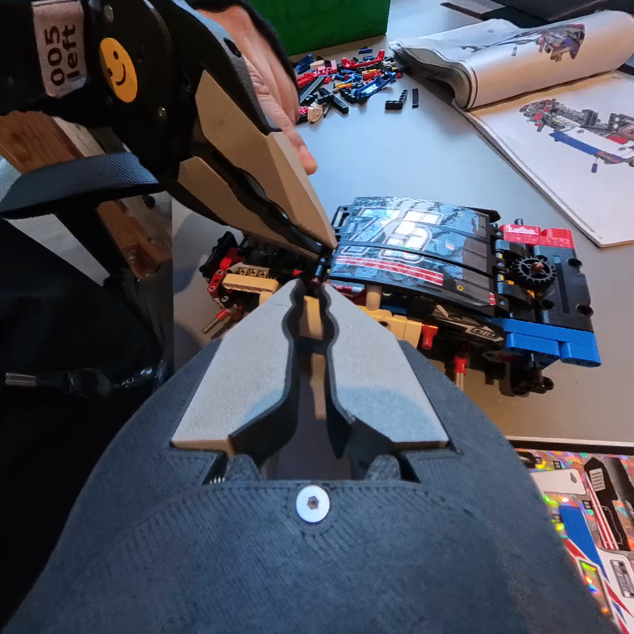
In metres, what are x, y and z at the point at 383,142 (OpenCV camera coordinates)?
(0.079, -0.211, 0.332)

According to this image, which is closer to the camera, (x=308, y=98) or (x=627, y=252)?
(x=627, y=252)

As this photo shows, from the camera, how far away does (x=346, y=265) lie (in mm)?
149

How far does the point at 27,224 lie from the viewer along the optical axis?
156.4 cm

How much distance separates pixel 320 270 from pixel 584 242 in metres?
0.222

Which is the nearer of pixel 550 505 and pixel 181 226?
pixel 550 505

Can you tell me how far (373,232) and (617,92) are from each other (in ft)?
1.310

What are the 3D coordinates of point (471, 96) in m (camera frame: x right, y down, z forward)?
(0.178, -0.255, 0.320)

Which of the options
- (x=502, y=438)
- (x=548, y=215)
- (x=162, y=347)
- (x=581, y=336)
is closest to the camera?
(x=502, y=438)

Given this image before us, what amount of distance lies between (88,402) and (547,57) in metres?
0.572

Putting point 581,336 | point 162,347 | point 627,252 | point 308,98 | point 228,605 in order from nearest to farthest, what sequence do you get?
1. point 228,605
2. point 581,336
3. point 627,252
4. point 162,347
5. point 308,98

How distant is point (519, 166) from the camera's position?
27.5 centimetres

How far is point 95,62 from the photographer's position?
0.463 feet

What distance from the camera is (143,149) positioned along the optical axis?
0.528ft

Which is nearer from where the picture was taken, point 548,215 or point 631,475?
point 631,475

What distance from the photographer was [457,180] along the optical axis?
28.0cm

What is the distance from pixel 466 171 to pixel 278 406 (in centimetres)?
32.0

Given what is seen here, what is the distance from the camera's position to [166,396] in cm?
7.4

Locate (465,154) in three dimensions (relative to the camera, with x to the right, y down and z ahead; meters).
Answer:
(0.159, -0.176, 0.300)

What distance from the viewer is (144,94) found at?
0.140 metres

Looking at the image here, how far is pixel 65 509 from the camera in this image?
0.203m

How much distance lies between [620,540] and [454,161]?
31.5 centimetres

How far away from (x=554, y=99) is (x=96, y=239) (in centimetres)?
62.9
